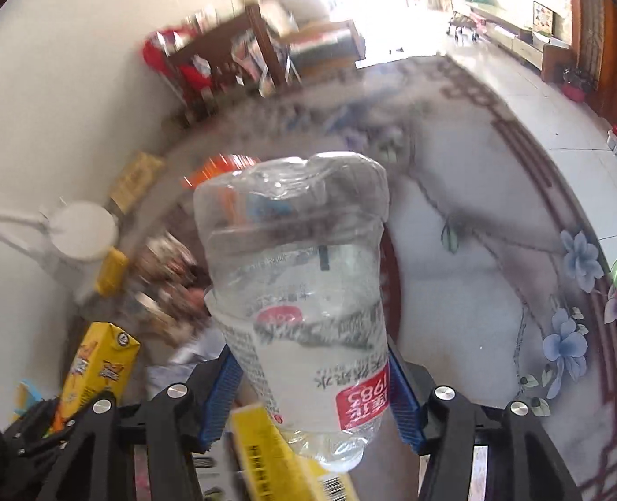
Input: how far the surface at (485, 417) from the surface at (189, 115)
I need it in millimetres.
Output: Roughly 900 millimetres.
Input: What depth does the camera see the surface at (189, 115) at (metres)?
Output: I'd say 0.702 metres.
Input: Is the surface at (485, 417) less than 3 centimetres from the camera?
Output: No.
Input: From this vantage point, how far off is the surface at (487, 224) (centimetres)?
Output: It's roughly 21.7 centimetres from the lens.
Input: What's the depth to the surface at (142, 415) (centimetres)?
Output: Maybe 6.1 centimetres.
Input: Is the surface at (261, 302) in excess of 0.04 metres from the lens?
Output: Yes.
